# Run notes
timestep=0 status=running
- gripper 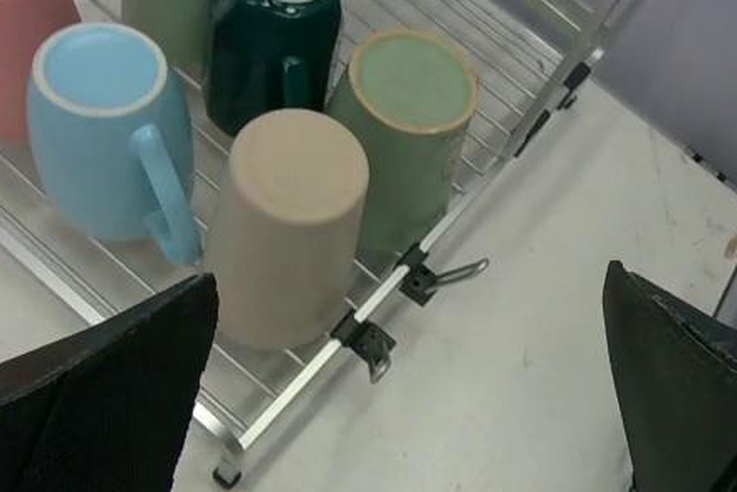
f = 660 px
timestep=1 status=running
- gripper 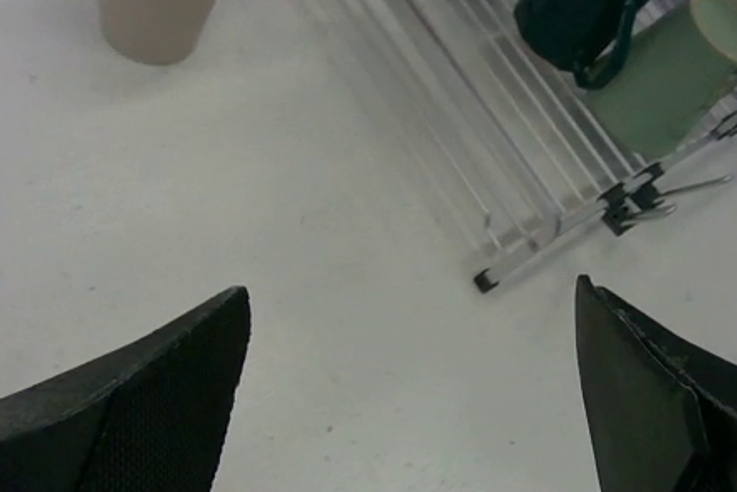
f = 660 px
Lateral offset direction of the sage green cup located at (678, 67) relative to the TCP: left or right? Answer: Right, no doubt.
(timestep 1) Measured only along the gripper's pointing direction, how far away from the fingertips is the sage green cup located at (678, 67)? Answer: 33 centimetres.
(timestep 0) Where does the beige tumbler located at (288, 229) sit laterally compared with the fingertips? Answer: Should be 6 centimetres left.
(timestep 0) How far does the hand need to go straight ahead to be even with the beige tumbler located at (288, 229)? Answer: Around 10 centimetres forward.
